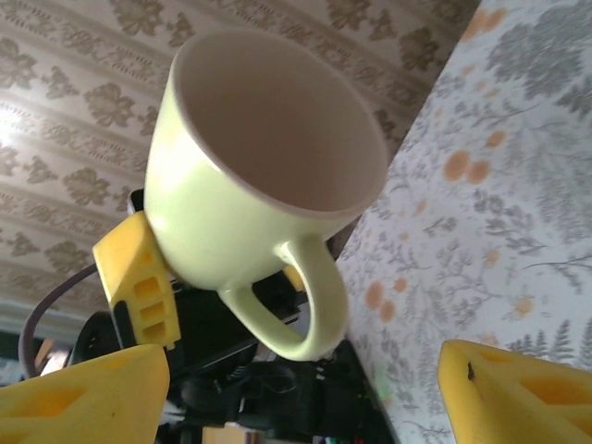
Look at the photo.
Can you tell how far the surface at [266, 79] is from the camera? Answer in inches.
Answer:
5.8 in.
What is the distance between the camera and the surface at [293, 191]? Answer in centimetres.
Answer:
16.6 cm.
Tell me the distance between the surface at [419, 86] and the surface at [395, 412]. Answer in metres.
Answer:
0.501 m.
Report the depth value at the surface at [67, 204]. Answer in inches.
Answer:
23.4 in.
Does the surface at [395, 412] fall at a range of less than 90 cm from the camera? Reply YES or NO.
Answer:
YES.
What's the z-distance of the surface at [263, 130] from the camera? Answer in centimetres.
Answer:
16.0 cm.
